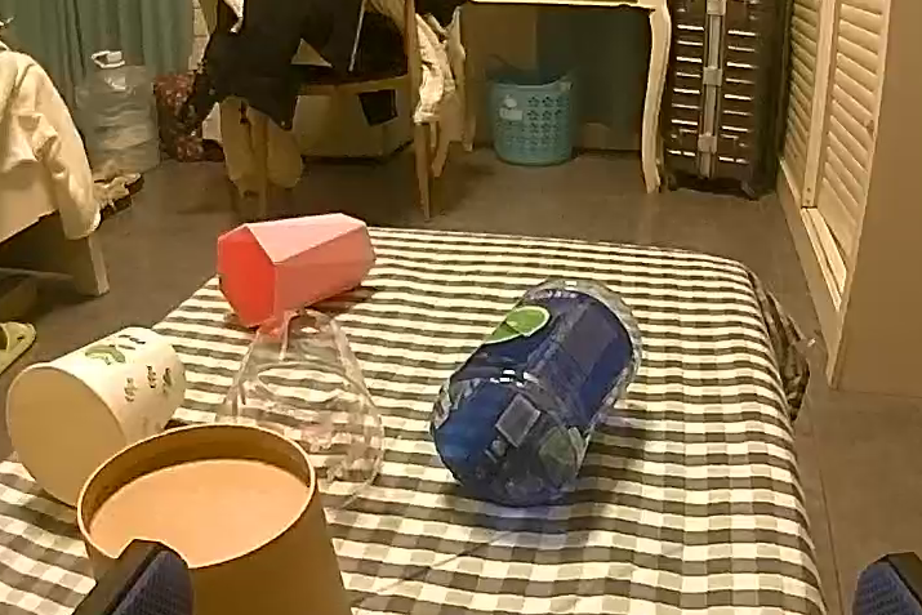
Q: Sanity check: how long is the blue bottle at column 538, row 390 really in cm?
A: 11.8
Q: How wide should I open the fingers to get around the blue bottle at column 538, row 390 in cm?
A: 6.2
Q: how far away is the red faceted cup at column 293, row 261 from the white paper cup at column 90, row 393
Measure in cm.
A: 19.1
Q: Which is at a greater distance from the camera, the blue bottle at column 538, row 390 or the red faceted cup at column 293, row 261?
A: red faceted cup
